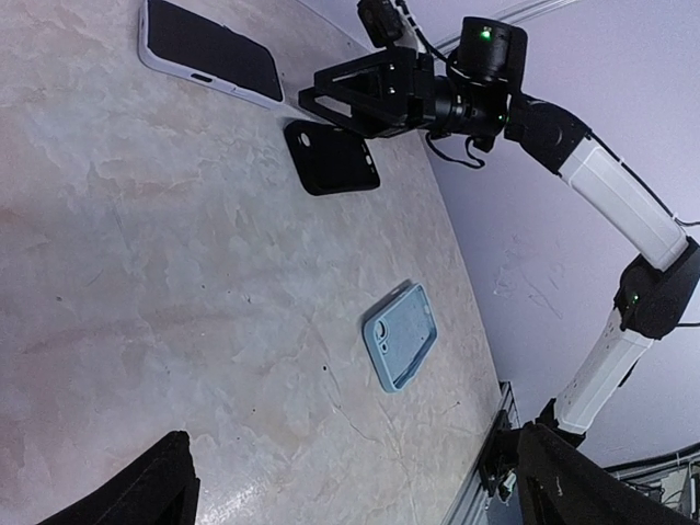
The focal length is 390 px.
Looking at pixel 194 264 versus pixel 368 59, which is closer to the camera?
pixel 194 264

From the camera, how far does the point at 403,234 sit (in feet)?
1.664

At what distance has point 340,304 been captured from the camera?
13.23 inches

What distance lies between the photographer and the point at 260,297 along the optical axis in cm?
26.0

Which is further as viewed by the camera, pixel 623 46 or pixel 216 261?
pixel 623 46

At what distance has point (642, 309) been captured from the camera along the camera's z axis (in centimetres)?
35.9

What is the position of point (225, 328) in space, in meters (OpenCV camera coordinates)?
(-0.076, 0.040, 0.226)

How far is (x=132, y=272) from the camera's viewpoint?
0.603 ft

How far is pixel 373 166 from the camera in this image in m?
0.469

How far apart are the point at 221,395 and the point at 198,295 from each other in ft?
0.197

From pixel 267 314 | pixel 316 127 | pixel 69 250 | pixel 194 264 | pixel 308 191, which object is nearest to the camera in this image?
pixel 69 250

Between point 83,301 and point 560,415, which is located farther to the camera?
point 560,415

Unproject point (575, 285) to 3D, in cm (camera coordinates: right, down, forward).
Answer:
(44.5, 4.5, 67.6)

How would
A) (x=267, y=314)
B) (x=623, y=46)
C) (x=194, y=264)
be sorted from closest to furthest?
(x=194, y=264) → (x=267, y=314) → (x=623, y=46)

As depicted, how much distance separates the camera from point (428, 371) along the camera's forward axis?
17.61 inches

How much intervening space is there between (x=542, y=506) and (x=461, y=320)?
54.3 centimetres

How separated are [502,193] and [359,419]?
1.960ft

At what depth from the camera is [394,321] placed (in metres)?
0.404

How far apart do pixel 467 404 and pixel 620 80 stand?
2.258ft

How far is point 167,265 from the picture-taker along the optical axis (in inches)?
8.02

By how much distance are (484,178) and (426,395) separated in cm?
50.6

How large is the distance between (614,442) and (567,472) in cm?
83.7

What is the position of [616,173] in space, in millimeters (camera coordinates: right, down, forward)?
(266, -89, 317)
